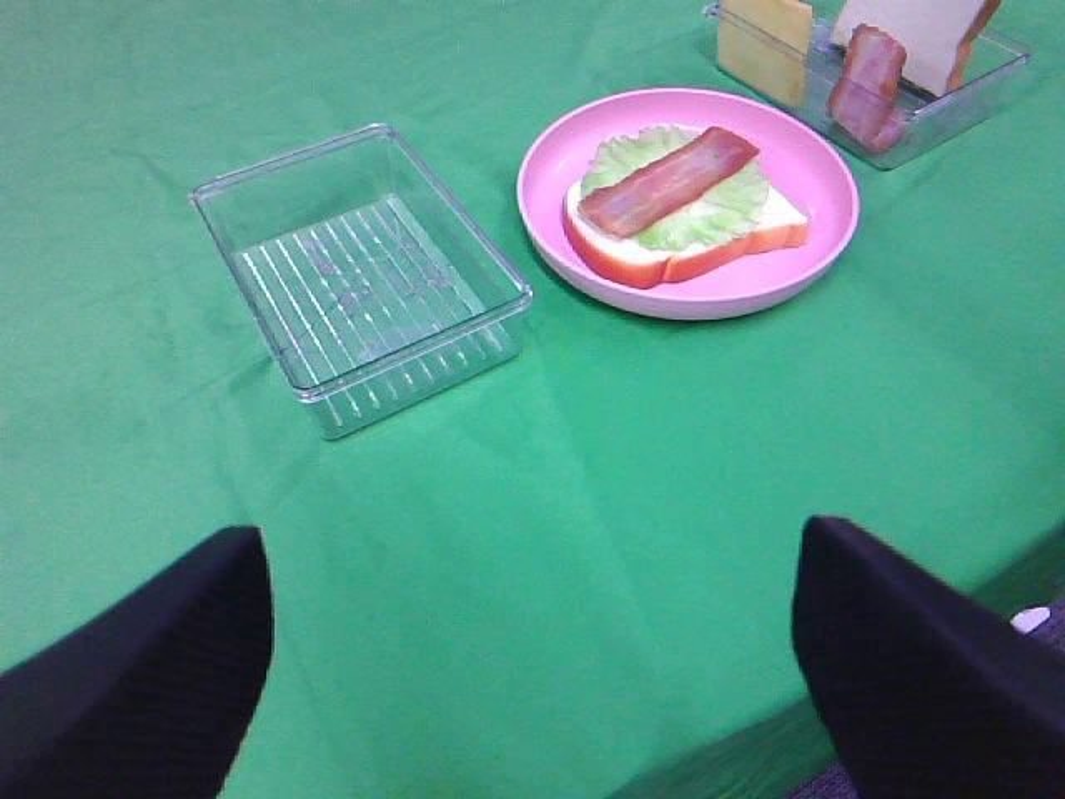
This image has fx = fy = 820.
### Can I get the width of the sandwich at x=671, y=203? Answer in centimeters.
About 13.1 centimeters

